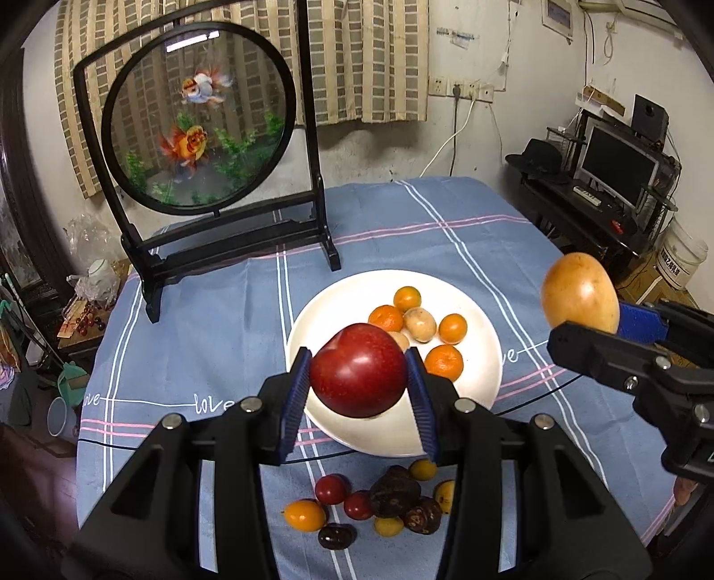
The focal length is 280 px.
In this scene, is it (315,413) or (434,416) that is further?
(315,413)

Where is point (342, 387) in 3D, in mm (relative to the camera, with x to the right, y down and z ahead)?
(-5, 40, 98)

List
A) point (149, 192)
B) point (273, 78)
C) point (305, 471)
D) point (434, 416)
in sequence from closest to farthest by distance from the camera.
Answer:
point (434, 416) → point (305, 471) → point (273, 78) → point (149, 192)

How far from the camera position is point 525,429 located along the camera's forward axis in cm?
6.5

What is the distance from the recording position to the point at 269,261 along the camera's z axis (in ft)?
1.547

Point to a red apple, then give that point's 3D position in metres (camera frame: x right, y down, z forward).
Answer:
[357, 370], at (0.000, 0.033, 0.099)

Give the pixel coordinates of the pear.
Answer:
[580, 292]

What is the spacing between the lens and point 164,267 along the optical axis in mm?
409

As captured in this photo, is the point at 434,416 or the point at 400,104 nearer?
the point at 434,416

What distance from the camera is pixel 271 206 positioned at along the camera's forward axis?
1.360 feet

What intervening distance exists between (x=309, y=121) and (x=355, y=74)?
0.642 meters

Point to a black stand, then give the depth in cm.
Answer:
[201, 125], 29.1 cm

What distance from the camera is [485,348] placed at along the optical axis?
0.310 metres

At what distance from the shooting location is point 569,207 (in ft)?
2.683

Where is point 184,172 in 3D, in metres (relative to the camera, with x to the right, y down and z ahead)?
(-0.256, -0.163, 0.324)

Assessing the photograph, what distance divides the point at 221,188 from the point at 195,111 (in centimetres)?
13.1

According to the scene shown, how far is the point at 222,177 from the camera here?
0.356 m

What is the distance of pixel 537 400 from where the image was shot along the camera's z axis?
263mm

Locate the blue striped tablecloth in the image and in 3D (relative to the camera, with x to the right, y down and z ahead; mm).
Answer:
(201,335), at (-229, 78, 354)

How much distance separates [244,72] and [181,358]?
1.333 ft

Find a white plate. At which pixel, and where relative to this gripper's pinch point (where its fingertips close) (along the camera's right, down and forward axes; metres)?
[484,333], offset (0.164, 0.029, 0.189)

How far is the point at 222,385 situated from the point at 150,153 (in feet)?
1.123
